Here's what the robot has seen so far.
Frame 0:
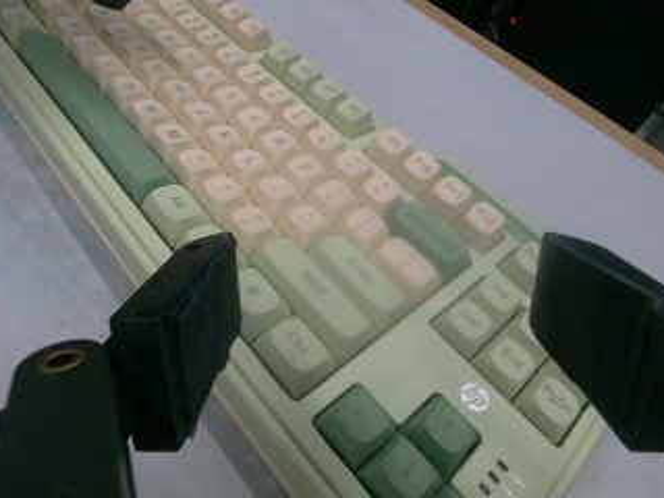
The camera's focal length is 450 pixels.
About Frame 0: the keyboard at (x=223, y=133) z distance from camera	7.8 in
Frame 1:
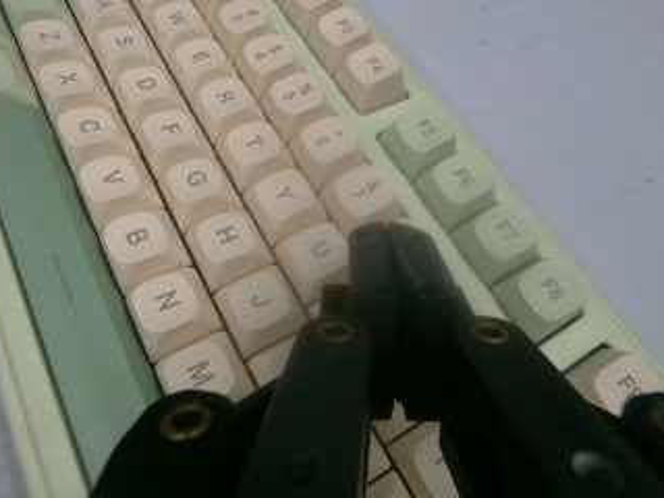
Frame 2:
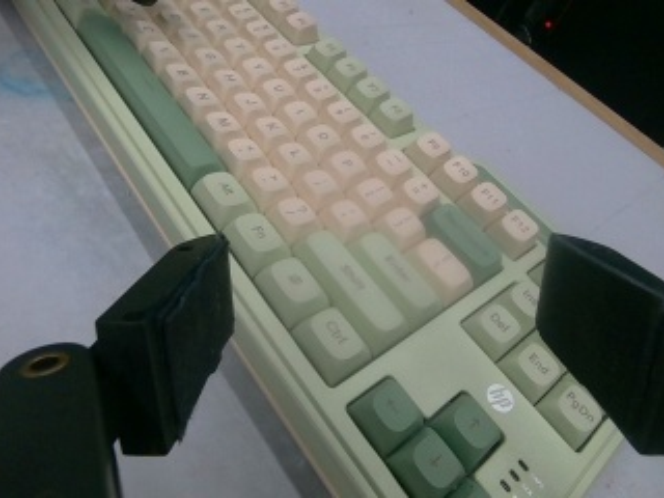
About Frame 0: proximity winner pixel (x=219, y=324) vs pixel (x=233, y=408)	pixel (x=219, y=324)
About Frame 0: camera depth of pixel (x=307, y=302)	6.0 in
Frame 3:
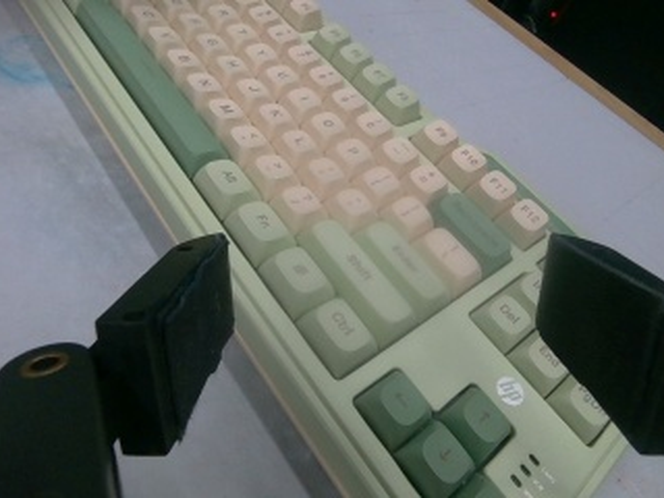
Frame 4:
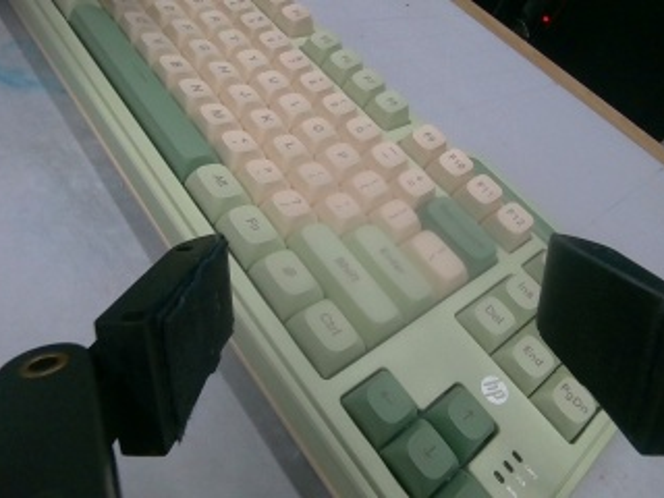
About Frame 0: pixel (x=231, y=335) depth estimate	3.8 in
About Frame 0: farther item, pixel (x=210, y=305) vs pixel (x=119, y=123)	pixel (x=119, y=123)
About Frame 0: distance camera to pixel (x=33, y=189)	7.5 in
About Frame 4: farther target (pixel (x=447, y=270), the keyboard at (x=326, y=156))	the keyboard at (x=326, y=156)
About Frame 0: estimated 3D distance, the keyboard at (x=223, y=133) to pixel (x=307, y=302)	3.6 in
